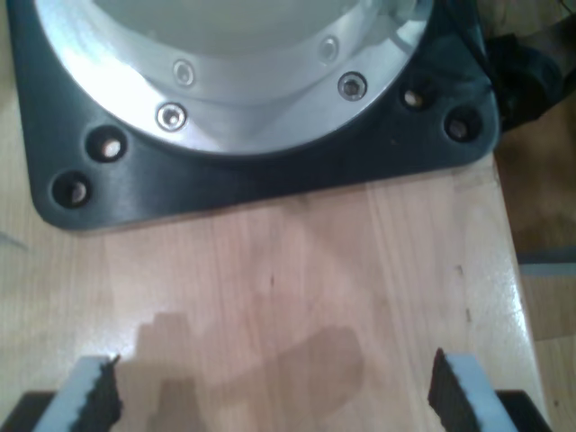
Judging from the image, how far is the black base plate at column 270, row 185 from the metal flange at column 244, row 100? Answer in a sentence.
The vector from the black base plate at column 270, row 185 to the metal flange at column 244, row 100 has a length of 42 mm.
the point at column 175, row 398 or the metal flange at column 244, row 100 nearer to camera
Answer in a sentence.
The nearer to the camera, of the point at column 175, row 398 and the metal flange at column 244, row 100, is the metal flange at column 244, row 100.
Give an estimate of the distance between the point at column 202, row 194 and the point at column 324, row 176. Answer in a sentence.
The estimated distance from the point at column 324, row 176 to the point at column 202, row 194 is 38 mm.
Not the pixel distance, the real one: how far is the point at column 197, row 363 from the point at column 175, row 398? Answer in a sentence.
Measured point to point, the point at column 197, row 363 and the point at column 175, row 398 are 12 mm apart.
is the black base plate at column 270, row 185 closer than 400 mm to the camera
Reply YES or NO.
YES
